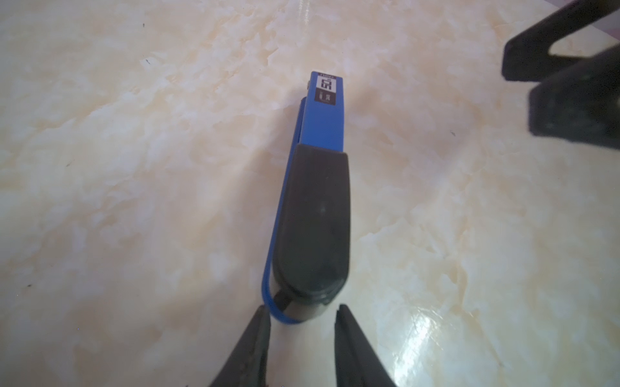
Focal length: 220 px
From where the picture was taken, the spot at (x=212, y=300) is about 12.3 centimetres away.
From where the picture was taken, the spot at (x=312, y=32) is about 22.5 centimetres away.
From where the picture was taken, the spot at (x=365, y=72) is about 21.0 centimetres away.
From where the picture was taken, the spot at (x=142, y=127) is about 16.1 centimetres away.
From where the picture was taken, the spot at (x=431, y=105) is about 20.2 centimetres away.
